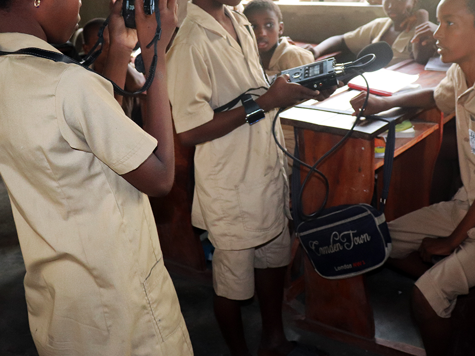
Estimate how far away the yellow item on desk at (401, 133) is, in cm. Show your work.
Edges: (374, 151), (413, 125)
Physical size ~ 20.0 cm
Size in pixels = sqrt((413 - 374)**2 + (151 - 125)**2) = 47 px
Focal length ~ 570 px
Depth = focal length * physical size / size in pixels = 570 * 20.0 / 47 = 242.6 cm
